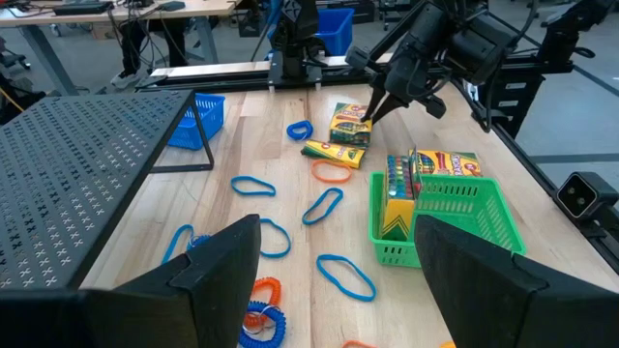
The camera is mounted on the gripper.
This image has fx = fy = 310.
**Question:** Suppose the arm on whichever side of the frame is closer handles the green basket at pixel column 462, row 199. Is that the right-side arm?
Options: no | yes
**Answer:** yes

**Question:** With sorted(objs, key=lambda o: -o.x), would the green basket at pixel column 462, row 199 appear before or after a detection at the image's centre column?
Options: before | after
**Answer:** before

